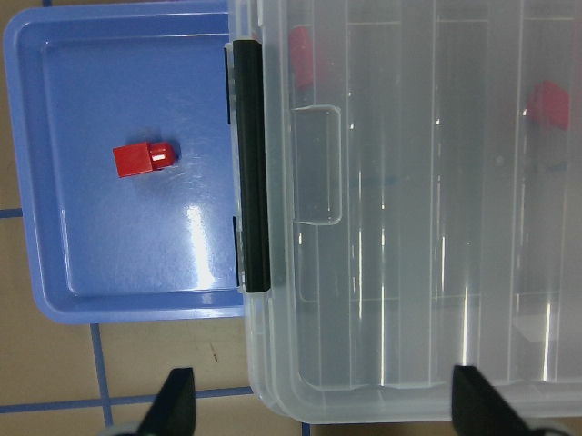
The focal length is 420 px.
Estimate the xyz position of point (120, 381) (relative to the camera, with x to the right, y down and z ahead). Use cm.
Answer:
(-21.0, 19.7, 50.5)

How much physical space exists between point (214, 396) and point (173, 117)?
333 millimetres

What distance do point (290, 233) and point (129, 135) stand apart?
0.840ft

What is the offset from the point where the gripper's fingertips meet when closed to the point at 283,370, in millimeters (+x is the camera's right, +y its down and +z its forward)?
(-21, 62, 171)

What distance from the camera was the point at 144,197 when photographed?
47.5 cm

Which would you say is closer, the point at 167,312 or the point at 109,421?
the point at 167,312

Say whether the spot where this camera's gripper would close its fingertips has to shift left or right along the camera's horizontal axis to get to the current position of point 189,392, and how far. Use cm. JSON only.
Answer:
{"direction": "left", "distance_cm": 4.6}

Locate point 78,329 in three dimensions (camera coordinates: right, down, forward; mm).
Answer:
(-255, 132, 495)

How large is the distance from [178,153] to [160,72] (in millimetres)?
89

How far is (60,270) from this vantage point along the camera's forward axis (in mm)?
478

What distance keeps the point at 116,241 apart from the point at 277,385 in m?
0.27

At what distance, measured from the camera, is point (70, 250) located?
1.579 feet

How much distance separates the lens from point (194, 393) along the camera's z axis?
14.6 cm

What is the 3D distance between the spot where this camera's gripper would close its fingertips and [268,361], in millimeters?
175

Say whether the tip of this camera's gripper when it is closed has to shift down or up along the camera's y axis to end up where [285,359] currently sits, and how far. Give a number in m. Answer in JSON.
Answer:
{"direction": "down", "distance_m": 0.053}

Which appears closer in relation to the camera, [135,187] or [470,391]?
[470,391]

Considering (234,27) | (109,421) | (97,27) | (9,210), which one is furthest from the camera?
(109,421)

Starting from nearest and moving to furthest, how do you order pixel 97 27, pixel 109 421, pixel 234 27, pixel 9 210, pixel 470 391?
pixel 470 391 → pixel 234 27 → pixel 97 27 → pixel 9 210 → pixel 109 421

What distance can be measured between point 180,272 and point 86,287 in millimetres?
110

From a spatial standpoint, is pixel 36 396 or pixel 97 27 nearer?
pixel 97 27

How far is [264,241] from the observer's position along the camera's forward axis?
0.31m

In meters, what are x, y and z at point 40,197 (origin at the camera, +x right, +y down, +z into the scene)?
(-0.276, -0.022, 0.455)

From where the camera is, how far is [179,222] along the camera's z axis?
47.9cm

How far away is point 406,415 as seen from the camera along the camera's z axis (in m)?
0.33

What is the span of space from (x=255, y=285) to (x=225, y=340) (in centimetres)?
22.0

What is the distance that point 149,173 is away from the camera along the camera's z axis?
472mm

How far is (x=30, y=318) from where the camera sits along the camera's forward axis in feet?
1.62
